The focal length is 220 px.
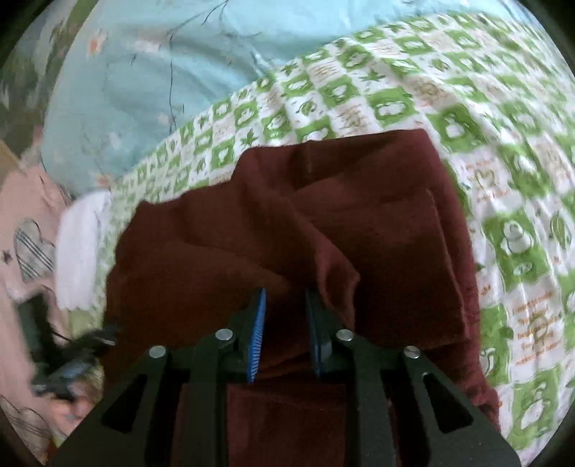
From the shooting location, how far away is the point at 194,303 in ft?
0.468

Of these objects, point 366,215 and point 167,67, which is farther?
point 167,67

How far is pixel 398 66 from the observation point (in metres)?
0.154

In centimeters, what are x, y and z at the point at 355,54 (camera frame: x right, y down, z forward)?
(8.3, -21.7, 18.6)

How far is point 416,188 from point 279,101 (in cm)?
20.6

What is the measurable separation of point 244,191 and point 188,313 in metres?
0.103

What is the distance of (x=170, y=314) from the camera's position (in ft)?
0.488

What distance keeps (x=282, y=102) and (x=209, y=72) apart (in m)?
0.161

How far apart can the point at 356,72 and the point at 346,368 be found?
25.9 cm

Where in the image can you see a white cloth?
(79, 251)

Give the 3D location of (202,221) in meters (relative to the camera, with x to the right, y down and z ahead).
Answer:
(-0.072, -0.014, 0.182)

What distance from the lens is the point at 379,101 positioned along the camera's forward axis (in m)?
0.160

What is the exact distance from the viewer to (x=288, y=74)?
24.0 centimetres

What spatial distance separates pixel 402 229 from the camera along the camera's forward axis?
102 millimetres

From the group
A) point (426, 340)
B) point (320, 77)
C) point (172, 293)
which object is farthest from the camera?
point (320, 77)

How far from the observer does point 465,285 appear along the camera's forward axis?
79 mm

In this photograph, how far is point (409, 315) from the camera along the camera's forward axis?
0.089 meters
